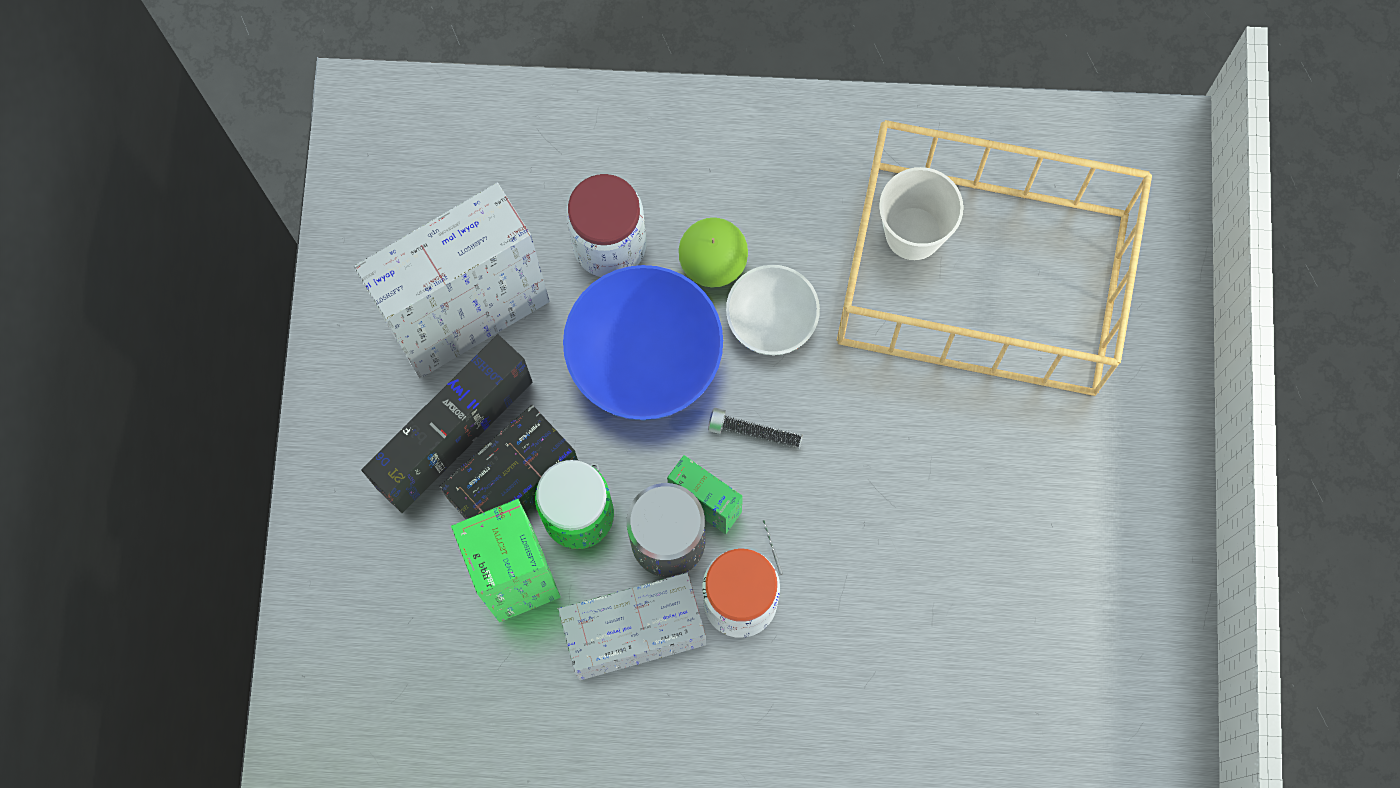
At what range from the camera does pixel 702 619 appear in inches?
77.76

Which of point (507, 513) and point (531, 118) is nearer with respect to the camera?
point (507, 513)

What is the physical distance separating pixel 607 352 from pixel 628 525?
0.735ft

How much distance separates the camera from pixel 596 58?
292.9 centimetres

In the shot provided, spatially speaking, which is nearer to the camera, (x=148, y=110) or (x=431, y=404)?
(x=431, y=404)

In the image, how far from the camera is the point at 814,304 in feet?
6.654

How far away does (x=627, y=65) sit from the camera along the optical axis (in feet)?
9.598

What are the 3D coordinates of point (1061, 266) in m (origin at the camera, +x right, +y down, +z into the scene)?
(0.371, -0.131, 2.061)

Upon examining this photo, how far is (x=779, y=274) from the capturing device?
2.041 m

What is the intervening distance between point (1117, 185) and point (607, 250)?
0.541 m

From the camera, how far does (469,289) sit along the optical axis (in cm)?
188.7

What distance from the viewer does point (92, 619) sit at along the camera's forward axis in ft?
6.484

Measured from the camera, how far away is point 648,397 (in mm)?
2024

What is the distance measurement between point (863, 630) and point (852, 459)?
172mm

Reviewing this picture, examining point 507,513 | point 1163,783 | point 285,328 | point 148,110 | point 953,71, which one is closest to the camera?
point 507,513

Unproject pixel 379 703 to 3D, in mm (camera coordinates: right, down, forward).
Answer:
(-313, 302, 1958)

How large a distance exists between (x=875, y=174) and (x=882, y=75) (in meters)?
0.996
